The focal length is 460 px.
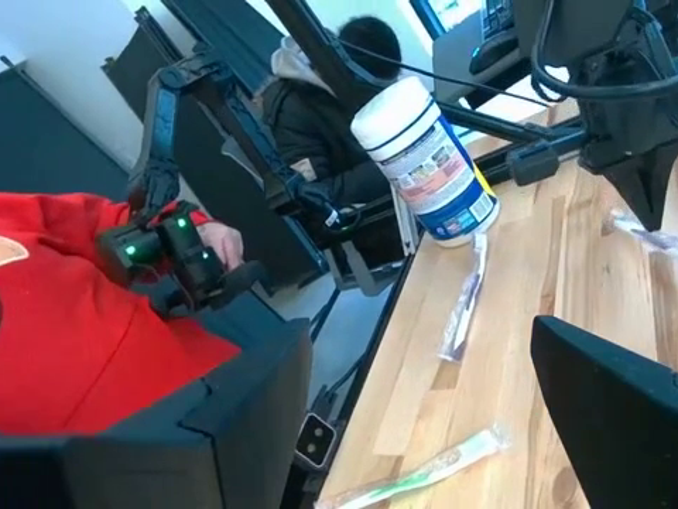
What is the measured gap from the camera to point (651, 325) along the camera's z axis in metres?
0.35

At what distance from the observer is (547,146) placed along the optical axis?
1.065ft

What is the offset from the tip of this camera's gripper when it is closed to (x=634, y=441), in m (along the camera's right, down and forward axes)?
(0.024, 0.011, -0.041)

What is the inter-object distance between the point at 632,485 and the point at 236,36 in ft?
10.20

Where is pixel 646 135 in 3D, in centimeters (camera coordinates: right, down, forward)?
(19.5, -7.6, 27.0)

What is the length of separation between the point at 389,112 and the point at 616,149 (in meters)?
0.29

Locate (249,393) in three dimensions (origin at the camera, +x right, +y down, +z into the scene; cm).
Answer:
(-1.3, 2.1, 7.0)

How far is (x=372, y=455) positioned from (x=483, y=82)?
71.8 cm

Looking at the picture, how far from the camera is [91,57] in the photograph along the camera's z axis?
9.356 ft

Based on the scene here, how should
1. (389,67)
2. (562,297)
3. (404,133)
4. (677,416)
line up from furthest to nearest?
1. (389,67)
2. (404,133)
3. (562,297)
4. (677,416)

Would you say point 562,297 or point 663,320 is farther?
point 562,297

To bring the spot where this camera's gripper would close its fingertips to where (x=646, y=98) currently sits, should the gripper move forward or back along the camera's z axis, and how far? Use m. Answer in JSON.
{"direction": "forward", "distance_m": 0.143}

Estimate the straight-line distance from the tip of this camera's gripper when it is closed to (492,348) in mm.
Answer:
372

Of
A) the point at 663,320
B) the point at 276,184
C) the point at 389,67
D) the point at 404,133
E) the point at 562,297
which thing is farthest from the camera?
the point at 276,184

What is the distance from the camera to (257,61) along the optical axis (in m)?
2.84

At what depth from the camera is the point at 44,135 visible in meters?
2.52

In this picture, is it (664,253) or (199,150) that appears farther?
(199,150)

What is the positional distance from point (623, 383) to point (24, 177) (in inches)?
108.53

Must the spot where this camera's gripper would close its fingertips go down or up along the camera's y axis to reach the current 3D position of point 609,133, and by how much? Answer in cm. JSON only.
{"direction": "up", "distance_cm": 10.3}

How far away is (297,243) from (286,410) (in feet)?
9.61

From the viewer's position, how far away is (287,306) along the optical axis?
2.99 m

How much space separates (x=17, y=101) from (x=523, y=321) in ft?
9.43

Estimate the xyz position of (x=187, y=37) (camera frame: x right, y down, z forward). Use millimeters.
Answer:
(-842, -1216, 2648)

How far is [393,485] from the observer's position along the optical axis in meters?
0.41

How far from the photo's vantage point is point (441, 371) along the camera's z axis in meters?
0.47

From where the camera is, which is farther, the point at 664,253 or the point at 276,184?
the point at 276,184

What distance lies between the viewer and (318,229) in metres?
0.91
